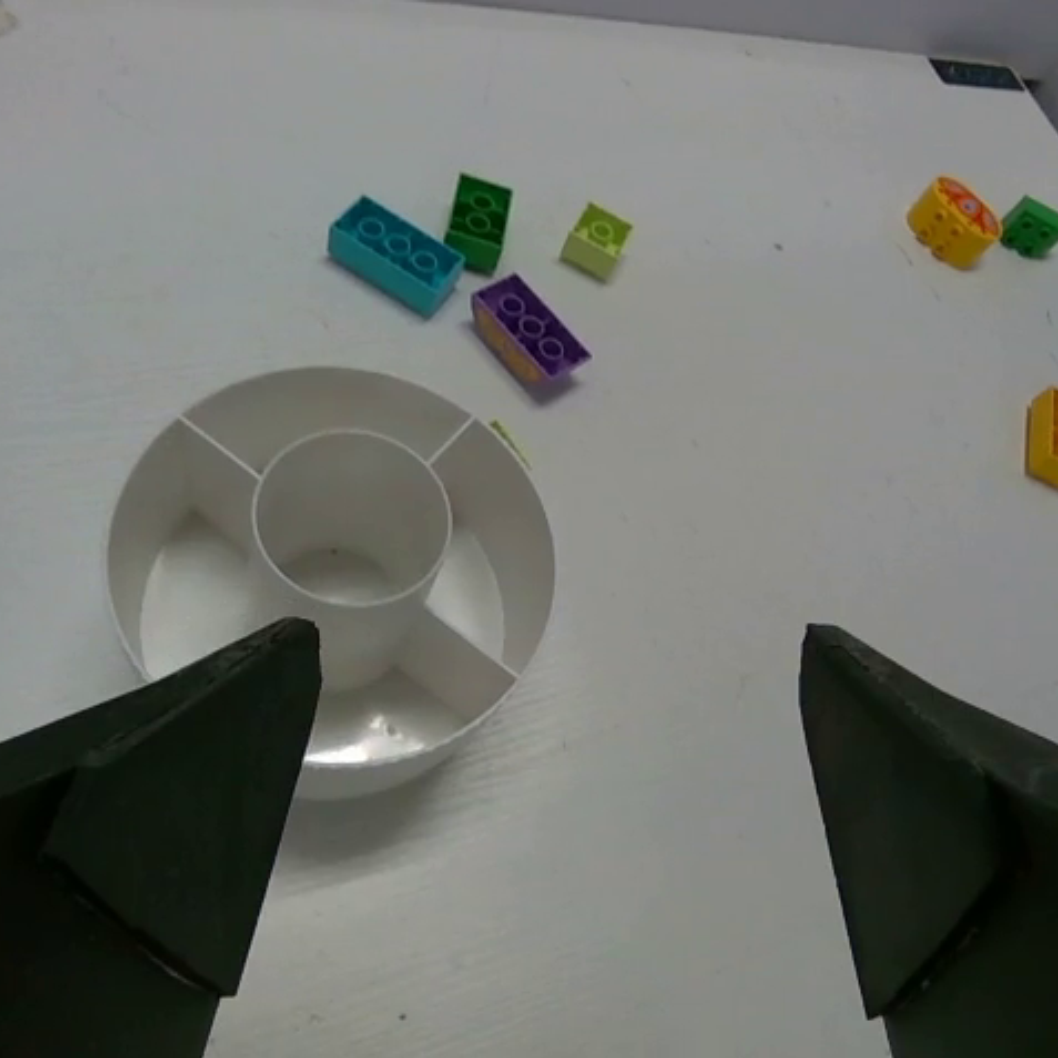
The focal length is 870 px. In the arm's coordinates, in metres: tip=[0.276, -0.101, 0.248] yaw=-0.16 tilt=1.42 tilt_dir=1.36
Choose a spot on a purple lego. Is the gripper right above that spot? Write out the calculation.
Purple lego: pixel (522, 331)
Going straight down, the gripper lands at: (378, 864)
Gap right in the image ≈ 0.037 m
Gap up in the image ≈ 0.260 m
Image right, in the arm's axes = (cos(yaw), sin(yaw)) = (cos(-0.16), sin(-0.16)) = (0.987, -0.159)
Image up, in the arm's axes = (-sin(yaw), cos(yaw)) = (0.159, 0.987)
Move = gap right × image right + gap up × image up = 0.037 × (0.987, -0.159) + 0.260 × (0.159, 0.987) = (0.078, 0.251) m
Goal = tip + move = (0.276, -0.101) + (0.078, 0.251) = (0.354, 0.150) m
Distance to move = √(0.078² + 0.251²) = 0.263 m
Lined up (within 0.02 m)? 0.263 ≥ 0.02, so no
